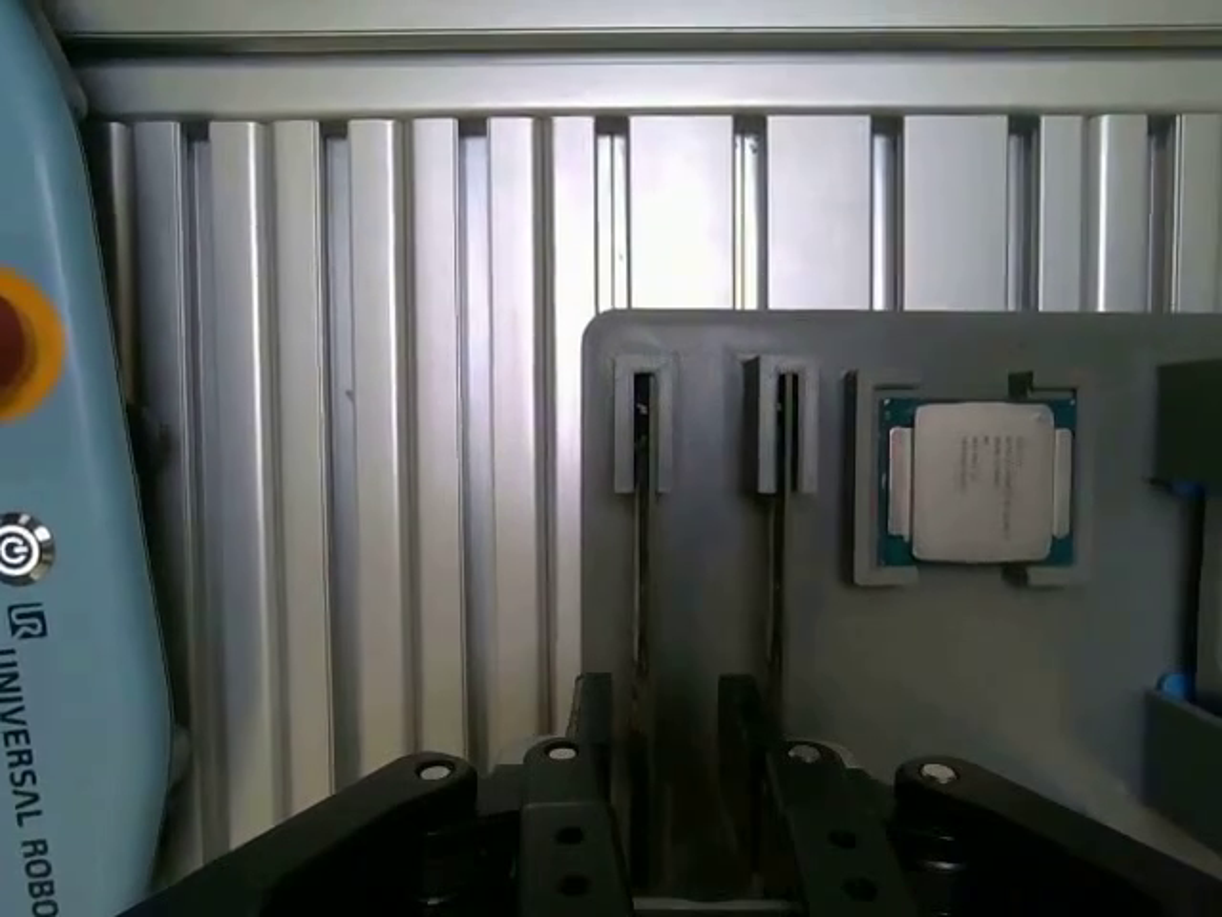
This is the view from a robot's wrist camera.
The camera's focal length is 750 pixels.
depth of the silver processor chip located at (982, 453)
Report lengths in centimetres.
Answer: Approximately 19.7 centimetres
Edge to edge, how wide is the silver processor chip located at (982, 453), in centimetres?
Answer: Approximately 3.7 centimetres
